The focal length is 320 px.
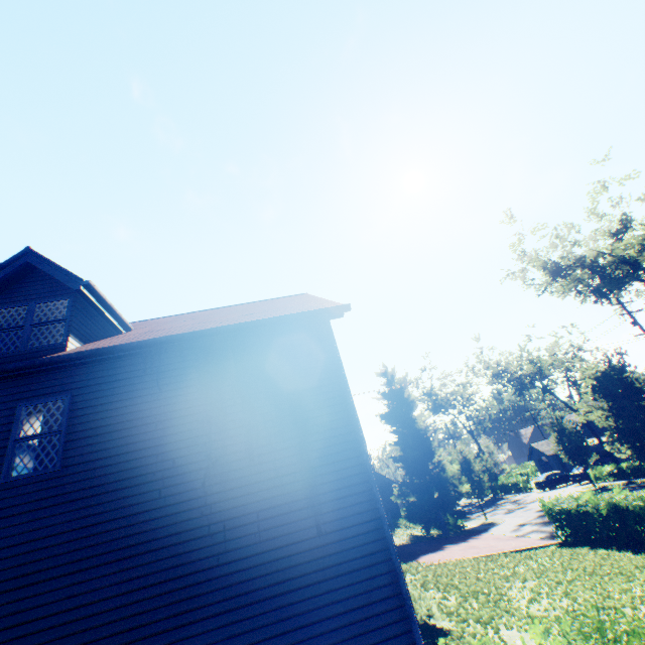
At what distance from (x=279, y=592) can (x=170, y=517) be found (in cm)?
239

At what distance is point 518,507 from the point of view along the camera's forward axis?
30.6 m

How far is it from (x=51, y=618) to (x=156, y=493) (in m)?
2.18

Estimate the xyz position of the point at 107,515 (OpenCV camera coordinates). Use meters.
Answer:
(-4.04, 3.62, 6.05)

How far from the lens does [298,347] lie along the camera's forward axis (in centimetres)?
807

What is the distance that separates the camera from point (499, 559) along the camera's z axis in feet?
43.9

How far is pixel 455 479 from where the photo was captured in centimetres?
2531

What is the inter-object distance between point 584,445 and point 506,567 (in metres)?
25.1

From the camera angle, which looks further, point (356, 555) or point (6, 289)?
point (6, 289)

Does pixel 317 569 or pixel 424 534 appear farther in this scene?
pixel 424 534

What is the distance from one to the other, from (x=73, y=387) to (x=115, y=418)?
52.7 inches

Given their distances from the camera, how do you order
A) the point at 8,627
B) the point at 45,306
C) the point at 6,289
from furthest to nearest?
the point at 45,306 → the point at 6,289 → the point at 8,627

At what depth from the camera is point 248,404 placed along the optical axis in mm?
7266

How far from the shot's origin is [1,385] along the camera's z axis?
7.21 metres

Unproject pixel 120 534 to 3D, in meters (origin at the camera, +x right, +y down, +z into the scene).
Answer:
(-3.71, 3.89, 5.91)

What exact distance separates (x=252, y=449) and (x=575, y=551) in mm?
14451

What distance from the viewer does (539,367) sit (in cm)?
3397

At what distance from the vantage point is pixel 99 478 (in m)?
6.37

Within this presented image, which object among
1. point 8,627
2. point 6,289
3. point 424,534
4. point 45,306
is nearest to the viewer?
point 8,627

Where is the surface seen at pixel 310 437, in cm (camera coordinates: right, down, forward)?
(-25, 249, 696)

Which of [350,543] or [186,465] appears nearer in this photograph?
[350,543]

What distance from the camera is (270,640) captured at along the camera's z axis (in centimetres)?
529

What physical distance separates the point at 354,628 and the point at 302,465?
2689 mm
